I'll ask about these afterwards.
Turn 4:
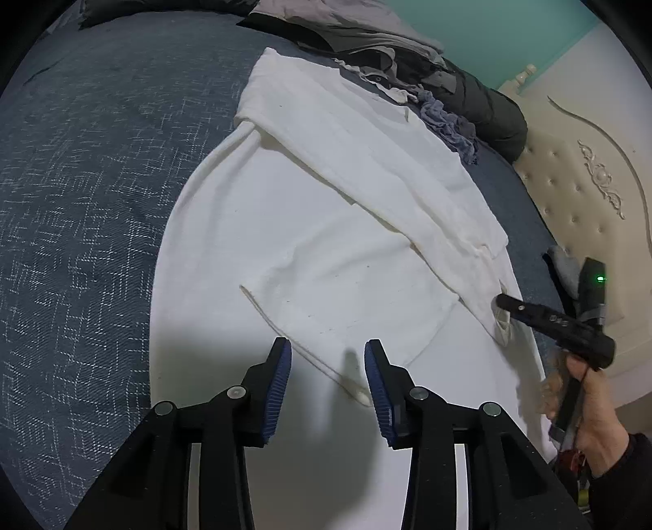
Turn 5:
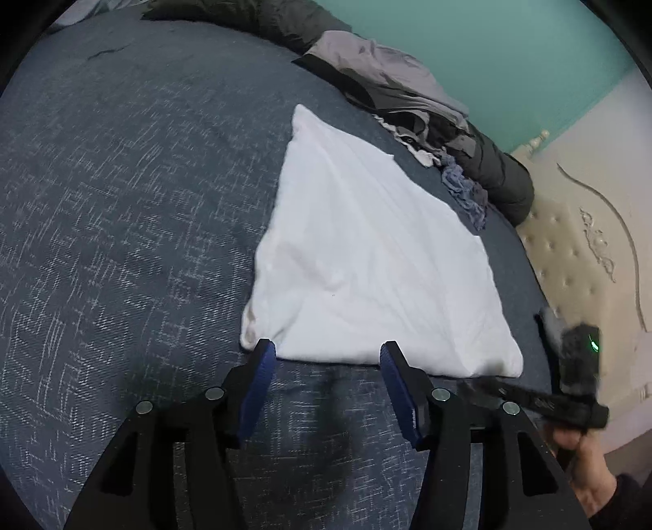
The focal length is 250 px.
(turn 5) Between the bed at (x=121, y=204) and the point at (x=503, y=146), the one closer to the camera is the bed at (x=121, y=204).
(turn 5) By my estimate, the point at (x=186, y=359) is 113 mm from the camera.
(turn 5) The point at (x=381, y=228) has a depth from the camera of 261 mm.
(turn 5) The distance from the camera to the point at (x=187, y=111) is 182 mm.
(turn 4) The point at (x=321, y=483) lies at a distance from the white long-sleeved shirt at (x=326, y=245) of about 149 mm.
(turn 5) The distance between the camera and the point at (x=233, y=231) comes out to 162 mm.
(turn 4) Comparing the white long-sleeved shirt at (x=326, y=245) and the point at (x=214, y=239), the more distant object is the white long-sleeved shirt at (x=326, y=245).
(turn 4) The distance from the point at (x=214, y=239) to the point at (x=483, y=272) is 307 mm.
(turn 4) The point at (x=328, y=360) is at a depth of 137 mm.
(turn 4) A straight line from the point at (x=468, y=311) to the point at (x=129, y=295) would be 282 mm long.
